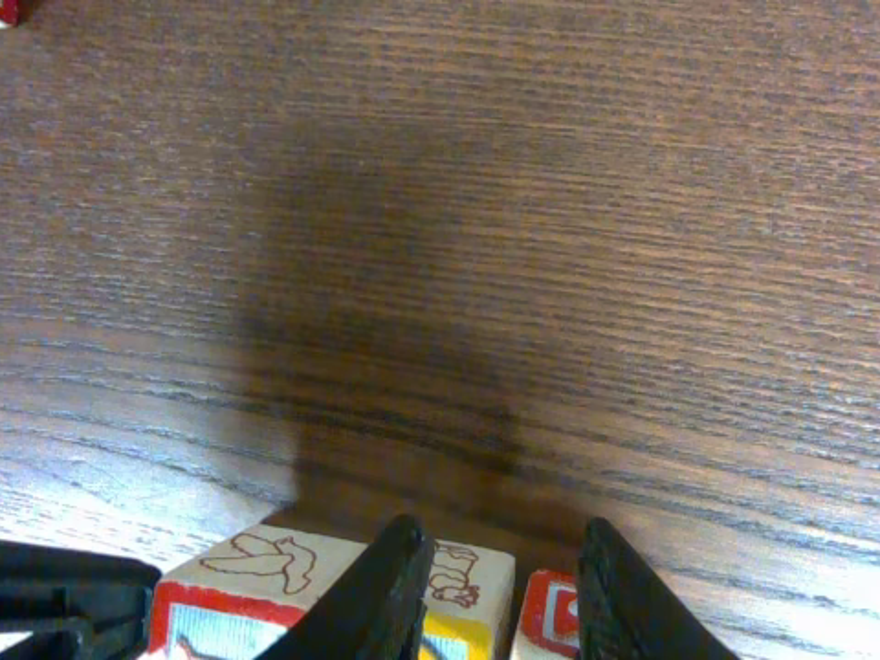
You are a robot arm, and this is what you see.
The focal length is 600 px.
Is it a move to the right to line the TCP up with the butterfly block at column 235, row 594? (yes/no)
no
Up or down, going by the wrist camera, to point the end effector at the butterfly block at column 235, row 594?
Needs to go down.
